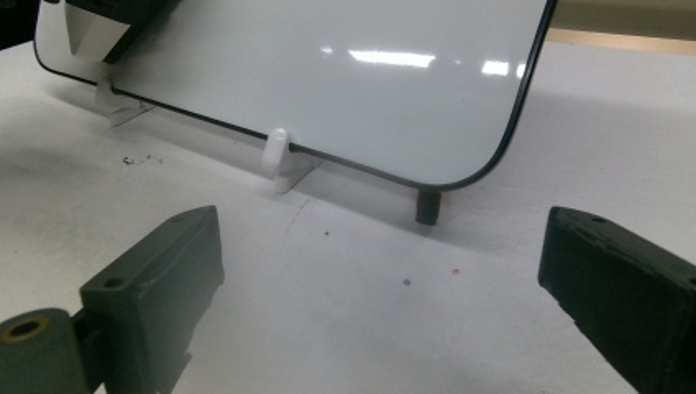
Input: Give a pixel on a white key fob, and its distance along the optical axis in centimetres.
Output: No white key fob in view, so I can't say.
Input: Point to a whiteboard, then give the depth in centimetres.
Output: (329,74), 17.7 centimetres
